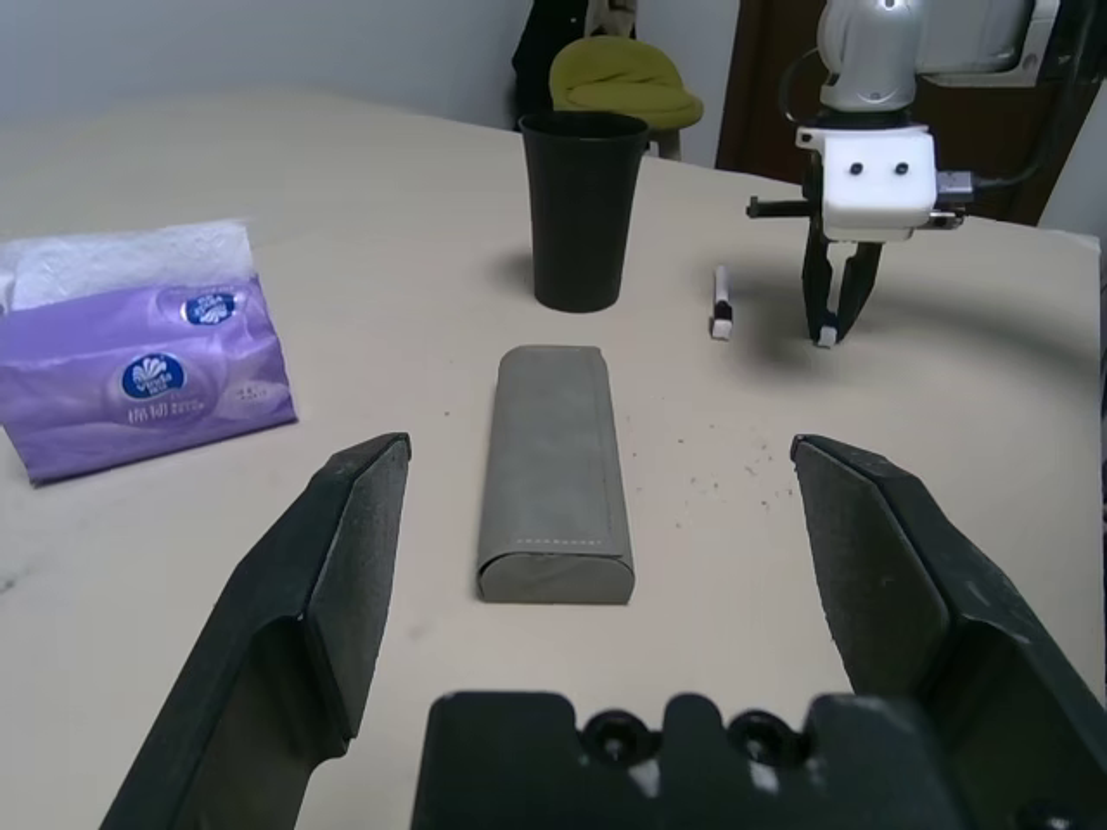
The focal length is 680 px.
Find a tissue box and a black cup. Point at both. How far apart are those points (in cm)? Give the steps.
Tissue box: pixel (125, 376), depth ≈ 29.7 cm
Black cup: pixel (582, 154), depth ≈ 39.1 cm
Difference across the image ≈ 24.6 cm
Depth difference = 39.1 − 29.7 = 9.4 cm
Distance = √(difference across the image² + depth difference²) = √(24.6² + 9.4²) = 26.3 cm
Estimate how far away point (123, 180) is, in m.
0.681
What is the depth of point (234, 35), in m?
1.516
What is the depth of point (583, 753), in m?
0.056
